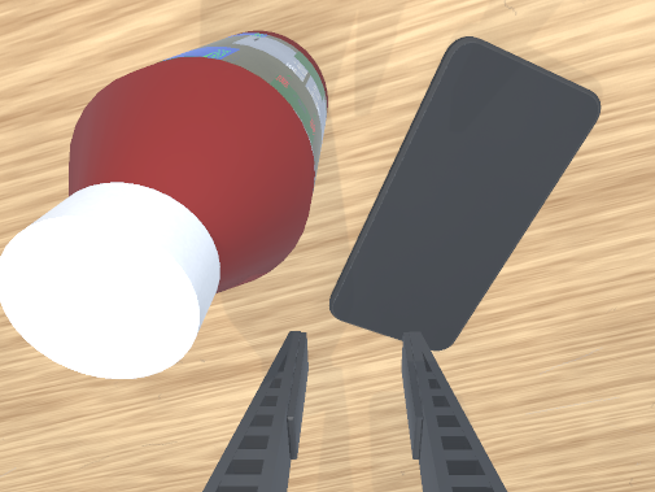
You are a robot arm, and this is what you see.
[request] Pick the nearer of the bottle near x=142, y=247 and the phone near x=462, y=192.
[reply] the bottle
[request] Pick the nearer of the spot at x=621, y=77 and the spot at x=621, y=344.
[reply] the spot at x=621, y=77
[request] Pick the nearer of the spot at x=638, y=51 and the spot at x=572, y=212.
[reply] the spot at x=638, y=51
[request] Pick the nearer of the spot at x=369, y=484 and the spot at x=416, y=47.
[reply] the spot at x=416, y=47
[request] What distance separates the spot at x=105, y=1 from the camera (cm)?
[reply] It's roughly 19.5 cm from the lens.
